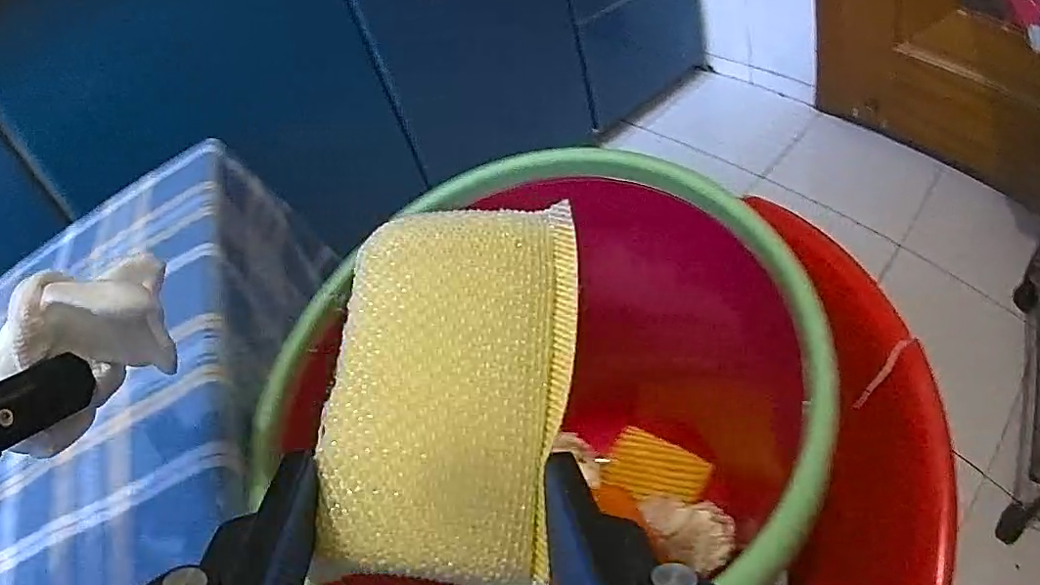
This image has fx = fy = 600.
The physical width of the yellow dimpled sponge at column 446, row 390 comes out to five centimetres.
The camera's distance to the yellow dimpled sponge at column 446, row 390 comes out to twelve centimetres.
